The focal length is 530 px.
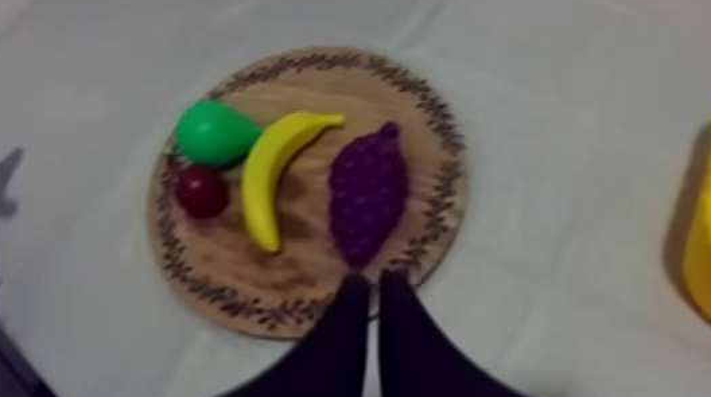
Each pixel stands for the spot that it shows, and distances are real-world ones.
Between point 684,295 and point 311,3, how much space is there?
1.684ft

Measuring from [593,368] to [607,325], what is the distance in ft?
0.124

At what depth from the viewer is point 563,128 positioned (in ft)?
1.526

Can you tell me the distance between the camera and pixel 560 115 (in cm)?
47.3

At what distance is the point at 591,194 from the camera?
429 millimetres

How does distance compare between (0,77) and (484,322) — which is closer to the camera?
(484,322)

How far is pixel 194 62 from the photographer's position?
0.586m

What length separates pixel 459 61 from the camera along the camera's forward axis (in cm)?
52.3

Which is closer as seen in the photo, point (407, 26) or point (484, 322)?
point (484, 322)

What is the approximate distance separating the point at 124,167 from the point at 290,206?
8.07 inches

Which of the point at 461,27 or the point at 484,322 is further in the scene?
the point at 461,27

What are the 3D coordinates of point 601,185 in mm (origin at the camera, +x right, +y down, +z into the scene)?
(219, -12, 432)

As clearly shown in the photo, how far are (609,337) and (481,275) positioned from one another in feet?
0.385

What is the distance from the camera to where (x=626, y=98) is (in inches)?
18.53

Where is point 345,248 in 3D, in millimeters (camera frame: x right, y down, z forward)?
(-8, 39, 408)

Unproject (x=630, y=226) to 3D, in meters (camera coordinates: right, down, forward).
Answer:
(0.238, 0.025, 0.409)

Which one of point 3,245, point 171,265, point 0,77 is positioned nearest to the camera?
point 171,265

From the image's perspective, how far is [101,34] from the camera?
0.654 m

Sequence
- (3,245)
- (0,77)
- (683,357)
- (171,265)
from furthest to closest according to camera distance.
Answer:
(0,77)
(3,245)
(171,265)
(683,357)

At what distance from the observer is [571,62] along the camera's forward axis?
50.2 cm

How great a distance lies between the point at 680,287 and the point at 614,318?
0.069 metres

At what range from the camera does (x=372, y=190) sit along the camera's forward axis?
1.347 feet

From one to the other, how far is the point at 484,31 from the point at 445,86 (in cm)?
9.3
